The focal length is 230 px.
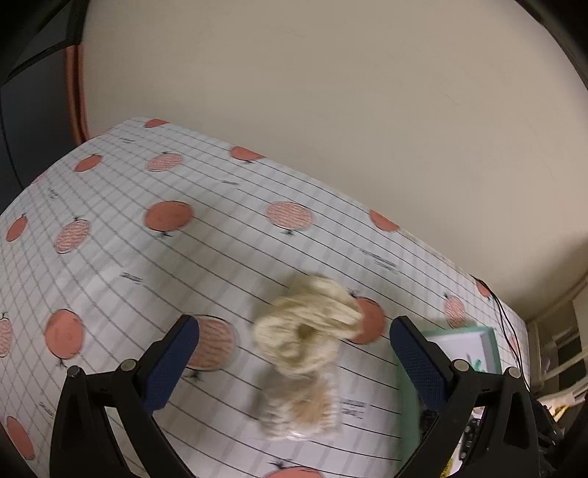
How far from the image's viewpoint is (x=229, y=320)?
0.204 metres

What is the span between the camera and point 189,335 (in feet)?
0.297

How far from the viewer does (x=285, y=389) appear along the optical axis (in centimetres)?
16.2

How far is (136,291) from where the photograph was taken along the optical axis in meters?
0.188

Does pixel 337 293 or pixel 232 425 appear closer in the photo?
pixel 232 425

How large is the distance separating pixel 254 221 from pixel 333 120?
208mm

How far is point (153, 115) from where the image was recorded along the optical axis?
1.346 ft

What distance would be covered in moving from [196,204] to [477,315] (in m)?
0.517

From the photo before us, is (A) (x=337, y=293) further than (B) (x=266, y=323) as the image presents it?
Yes

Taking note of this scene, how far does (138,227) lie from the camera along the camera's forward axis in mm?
229

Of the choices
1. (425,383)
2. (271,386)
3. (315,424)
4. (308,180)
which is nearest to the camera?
(425,383)

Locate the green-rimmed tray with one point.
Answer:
(492, 345)

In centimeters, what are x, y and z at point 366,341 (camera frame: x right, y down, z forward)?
(8.3, 10.0, 22.7)

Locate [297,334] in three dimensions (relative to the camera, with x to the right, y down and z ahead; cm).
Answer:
(0.5, 7.3, 19.0)

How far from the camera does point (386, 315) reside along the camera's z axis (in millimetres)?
255

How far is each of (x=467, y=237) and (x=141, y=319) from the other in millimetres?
526

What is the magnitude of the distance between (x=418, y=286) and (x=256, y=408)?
27.8 centimetres

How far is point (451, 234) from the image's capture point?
1.163 ft
